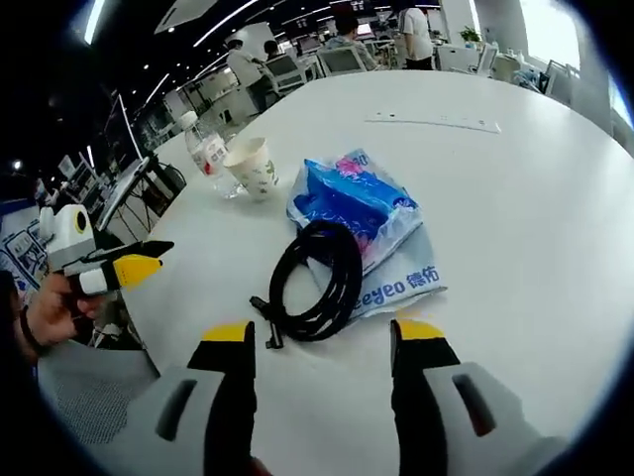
Depth of the cup at 252,166 minus depth of the tissue pack at 362,198 (mm)? Digits only. 81
Using depth, how far is the cup at 252,166 from the surface at 489,243 (mm)? Digits only. 300
Which is further into the scene, the surface at 483,280 or the surface at 465,360? surface at 483,280
What's the length of the vector from the surface at 170,300 to the tissue pack at 362,198 (mm)? Digits only. 306
